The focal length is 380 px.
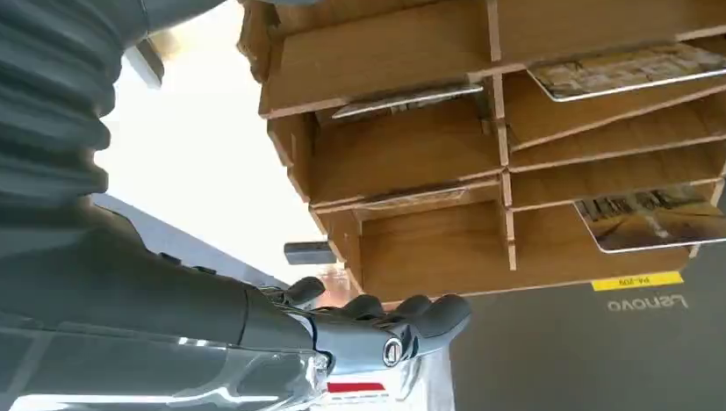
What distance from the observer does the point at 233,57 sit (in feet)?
0.802

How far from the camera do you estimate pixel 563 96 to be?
125mm

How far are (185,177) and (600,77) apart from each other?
349mm

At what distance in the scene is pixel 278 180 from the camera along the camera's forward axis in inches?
15.00

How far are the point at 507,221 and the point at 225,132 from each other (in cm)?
22.9

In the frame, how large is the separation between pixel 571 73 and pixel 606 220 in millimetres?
79

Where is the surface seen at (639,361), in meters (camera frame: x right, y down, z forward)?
(0.229, 0.129, 0.308)

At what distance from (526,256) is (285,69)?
0.179 meters

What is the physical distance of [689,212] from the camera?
169mm

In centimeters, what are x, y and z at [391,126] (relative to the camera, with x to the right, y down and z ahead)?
(1.6, -4.6, 22.2)

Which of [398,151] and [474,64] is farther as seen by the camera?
[398,151]

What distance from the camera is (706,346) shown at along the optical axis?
301 mm

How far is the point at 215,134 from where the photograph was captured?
0.313 m

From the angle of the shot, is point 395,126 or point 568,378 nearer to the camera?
point 395,126

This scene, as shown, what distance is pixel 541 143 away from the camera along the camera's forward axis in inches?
7.30

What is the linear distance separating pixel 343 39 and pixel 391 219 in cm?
12.9

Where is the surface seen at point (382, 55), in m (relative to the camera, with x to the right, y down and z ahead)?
(0.009, -0.069, 0.175)

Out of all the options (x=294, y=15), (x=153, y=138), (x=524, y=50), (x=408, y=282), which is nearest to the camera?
(x=524, y=50)

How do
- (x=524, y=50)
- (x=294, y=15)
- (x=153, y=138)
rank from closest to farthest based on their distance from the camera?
(x=524, y=50) → (x=294, y=15) → (x=153, y=138)

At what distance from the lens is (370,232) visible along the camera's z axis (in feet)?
0.900

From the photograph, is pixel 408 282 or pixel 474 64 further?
pixel 408 282

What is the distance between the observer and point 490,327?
0.367 metres

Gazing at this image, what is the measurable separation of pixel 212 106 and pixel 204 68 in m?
0.037
